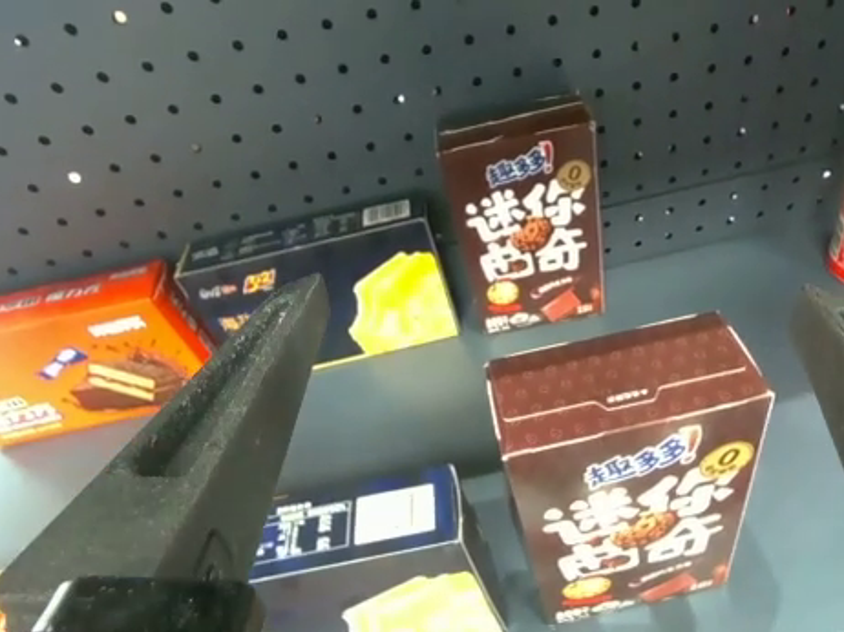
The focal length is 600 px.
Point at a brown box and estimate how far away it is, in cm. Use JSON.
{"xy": [631, 410], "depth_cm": 19.4}
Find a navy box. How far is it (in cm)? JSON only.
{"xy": [368, 245], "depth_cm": 37.8}
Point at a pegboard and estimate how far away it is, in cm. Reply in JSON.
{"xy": [152, 125], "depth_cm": 33.9}
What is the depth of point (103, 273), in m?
0.391
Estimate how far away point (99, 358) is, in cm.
39.0
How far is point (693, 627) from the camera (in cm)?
28.8
